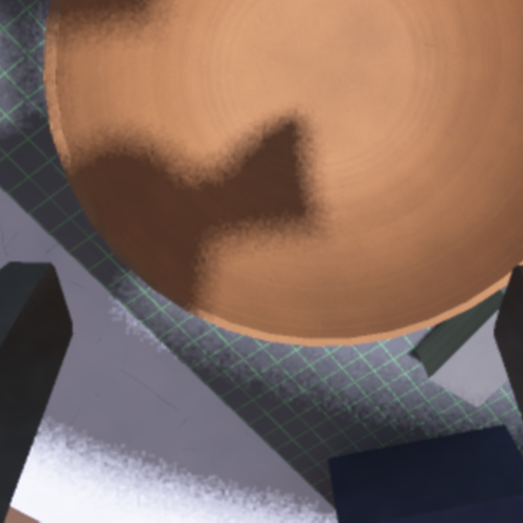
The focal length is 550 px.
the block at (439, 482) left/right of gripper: right
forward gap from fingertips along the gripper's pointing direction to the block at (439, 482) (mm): 65
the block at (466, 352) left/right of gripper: right
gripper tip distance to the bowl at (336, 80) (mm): 123
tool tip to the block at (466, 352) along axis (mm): 85
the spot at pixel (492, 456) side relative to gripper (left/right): right
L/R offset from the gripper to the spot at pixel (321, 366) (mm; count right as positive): 15
